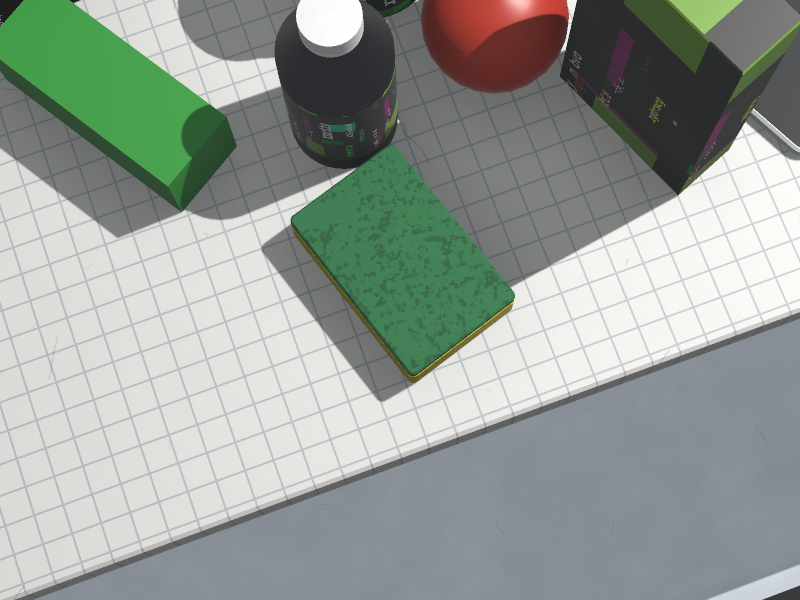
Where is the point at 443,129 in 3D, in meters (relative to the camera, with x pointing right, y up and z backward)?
(0.023, 0.091, -0.837)

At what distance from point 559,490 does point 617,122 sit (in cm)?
94.7

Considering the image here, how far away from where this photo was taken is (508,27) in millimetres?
779

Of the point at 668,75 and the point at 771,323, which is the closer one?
the point at 668,75

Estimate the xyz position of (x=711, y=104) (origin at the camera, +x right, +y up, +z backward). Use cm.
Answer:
(14.0, 8.8, -70.7)

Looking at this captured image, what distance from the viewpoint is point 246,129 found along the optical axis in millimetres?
839

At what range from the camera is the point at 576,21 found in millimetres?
767

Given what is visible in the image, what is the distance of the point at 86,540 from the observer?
2.594 ft

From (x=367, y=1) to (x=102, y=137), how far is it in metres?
0.155

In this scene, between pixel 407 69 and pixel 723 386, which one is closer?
pixel 407 69

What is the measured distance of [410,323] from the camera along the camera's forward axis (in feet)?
2.580

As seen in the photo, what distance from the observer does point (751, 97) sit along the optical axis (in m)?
0.735

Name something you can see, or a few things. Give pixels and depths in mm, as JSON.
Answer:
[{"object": "sponge", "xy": [402, 263], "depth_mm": 794}]

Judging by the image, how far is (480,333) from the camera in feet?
2.655

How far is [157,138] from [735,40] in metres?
0.293

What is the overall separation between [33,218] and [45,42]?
9.3 centimetres

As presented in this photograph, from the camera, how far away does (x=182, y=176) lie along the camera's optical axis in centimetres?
79.3

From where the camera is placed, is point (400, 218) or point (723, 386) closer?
point (400, 218)
